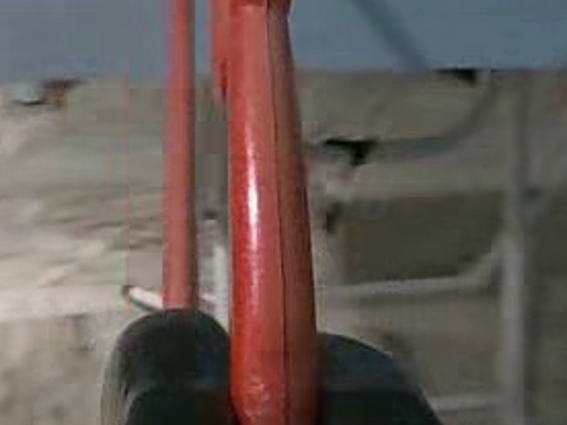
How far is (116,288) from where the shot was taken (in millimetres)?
1329

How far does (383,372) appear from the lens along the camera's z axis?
7.6cm

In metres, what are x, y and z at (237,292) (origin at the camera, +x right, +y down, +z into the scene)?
(-0.004, 0.008, 0.079)

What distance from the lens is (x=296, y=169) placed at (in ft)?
0.29

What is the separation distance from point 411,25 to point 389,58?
0.01 meters

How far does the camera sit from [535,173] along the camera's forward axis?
0.92 metres

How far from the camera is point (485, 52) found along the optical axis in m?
0.38

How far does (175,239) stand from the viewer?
16.7 cm

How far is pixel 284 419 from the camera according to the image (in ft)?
0.23

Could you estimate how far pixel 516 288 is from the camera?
37.10 inches

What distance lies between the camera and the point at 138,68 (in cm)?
35.6

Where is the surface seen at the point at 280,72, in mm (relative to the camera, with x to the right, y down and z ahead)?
(-1, -15, 92)

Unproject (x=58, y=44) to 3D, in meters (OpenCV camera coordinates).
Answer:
(-0.093, -0.069, 0.349)
